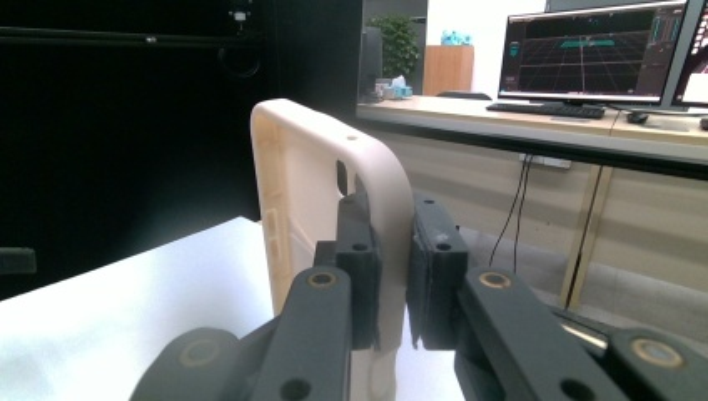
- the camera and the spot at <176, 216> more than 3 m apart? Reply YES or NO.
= NO
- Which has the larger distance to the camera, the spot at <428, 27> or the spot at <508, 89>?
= spot at <428, 27>
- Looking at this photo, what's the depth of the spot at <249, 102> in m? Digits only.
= 1.58
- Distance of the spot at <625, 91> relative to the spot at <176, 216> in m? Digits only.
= 1.82
